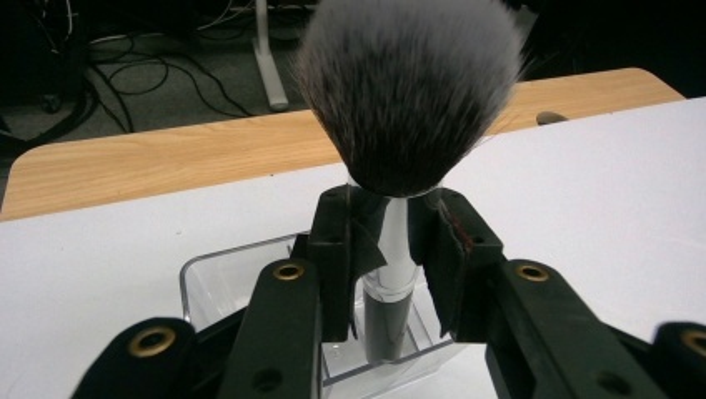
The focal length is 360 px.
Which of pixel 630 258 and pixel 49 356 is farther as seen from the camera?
pixel 630 258

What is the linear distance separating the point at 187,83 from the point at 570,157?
1.39 m

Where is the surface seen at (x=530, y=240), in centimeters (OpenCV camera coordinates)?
(14.8, 3.4, 29.8)

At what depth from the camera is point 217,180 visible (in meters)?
0.32

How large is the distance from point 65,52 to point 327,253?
1.65m

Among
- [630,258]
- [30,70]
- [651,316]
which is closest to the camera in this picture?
[651,316]

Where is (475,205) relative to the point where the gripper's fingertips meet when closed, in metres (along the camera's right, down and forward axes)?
(0.097, -0.001, 0.201)

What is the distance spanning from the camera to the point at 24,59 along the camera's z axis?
113.4cm

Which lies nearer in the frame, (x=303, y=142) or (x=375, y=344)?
(x=375, y=344)

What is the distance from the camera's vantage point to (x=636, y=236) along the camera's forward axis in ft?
1.03

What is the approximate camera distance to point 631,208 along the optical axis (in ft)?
1.10

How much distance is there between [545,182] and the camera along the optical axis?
34.2cm

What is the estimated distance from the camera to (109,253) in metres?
0.25

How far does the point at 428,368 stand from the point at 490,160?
22.3 centimetres

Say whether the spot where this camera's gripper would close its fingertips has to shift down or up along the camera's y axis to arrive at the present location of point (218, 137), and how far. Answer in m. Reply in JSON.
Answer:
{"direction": "up", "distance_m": 0.067}

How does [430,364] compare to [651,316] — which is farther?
[651,316]

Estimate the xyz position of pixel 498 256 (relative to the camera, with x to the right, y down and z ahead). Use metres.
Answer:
(0.030, 0.012, 0.074)

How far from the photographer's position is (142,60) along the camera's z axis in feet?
4.70

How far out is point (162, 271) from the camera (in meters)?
0.24

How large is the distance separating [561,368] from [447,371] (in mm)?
200

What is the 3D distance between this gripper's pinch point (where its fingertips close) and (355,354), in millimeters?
112

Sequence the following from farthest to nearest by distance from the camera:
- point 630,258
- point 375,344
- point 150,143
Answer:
point 150,143 → point 630,258 → point 375,344

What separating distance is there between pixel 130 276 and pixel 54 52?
137.2cm

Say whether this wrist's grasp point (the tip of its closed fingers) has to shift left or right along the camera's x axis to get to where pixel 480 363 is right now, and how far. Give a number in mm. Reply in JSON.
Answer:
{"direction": "right", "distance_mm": 72}

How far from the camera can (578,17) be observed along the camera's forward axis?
3.901 ft

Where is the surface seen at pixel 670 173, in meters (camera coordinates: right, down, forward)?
(0.332, -0.026, 0.373)

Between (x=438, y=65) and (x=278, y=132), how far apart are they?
0.32 meters
